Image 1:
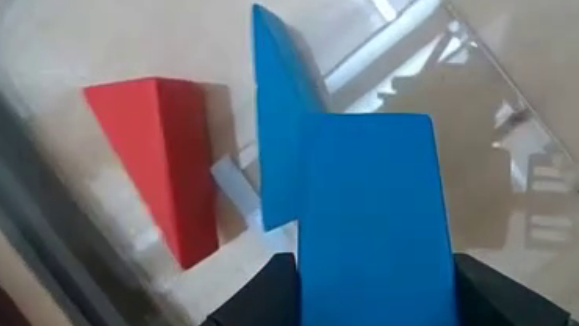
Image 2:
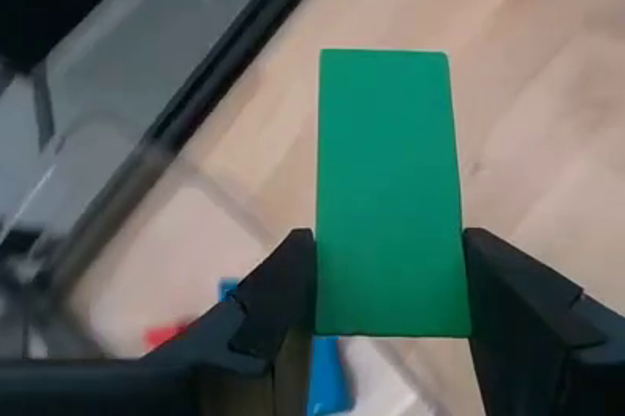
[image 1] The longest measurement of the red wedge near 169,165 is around fifty-eight millimetres.
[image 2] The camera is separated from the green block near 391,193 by one hundred one millimetres.
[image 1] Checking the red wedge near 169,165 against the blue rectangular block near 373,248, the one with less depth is the blue rectangular block.
